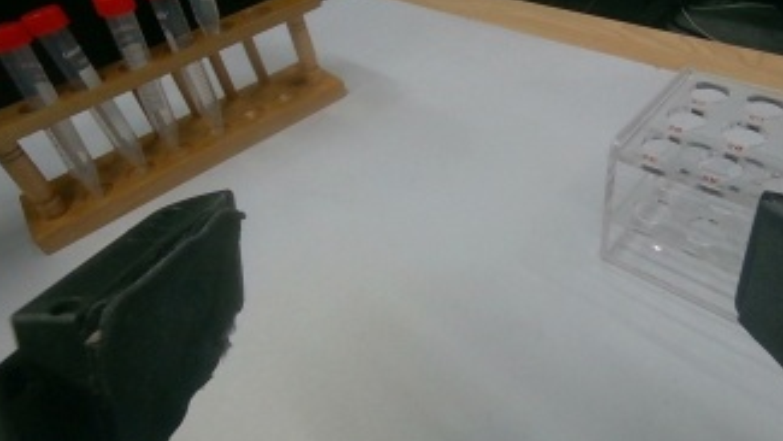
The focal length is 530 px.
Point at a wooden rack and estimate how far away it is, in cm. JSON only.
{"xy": [287, 92], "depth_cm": 43.1}
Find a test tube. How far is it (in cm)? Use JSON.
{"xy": [6, 37], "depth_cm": 28.8}
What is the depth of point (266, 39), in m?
0.562
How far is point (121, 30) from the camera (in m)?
0.321
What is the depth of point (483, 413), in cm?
21.7
